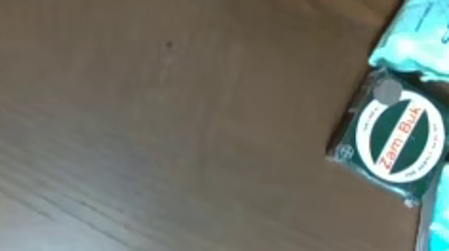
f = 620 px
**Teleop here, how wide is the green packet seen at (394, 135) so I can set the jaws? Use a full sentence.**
The width of the green packet seen at (394, 135) is 0.067 meters.

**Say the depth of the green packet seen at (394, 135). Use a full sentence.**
The depth of the green packet seen at (394, 135) is 0.377 meters.

